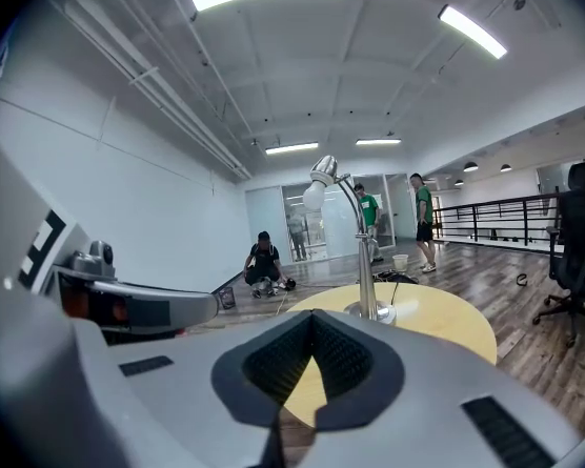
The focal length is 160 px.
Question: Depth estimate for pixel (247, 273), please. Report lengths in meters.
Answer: About 2.739 m from the camera.

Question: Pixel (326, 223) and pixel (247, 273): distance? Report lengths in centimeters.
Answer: Around 287.3 cm, point to point.

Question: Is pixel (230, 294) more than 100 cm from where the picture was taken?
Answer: yes

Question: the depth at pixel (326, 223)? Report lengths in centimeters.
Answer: Roughly 470.8 cm from the viewpoint.

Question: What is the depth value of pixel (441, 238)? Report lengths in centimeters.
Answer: It's 368.0 cm away.

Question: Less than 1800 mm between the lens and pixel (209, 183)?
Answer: no

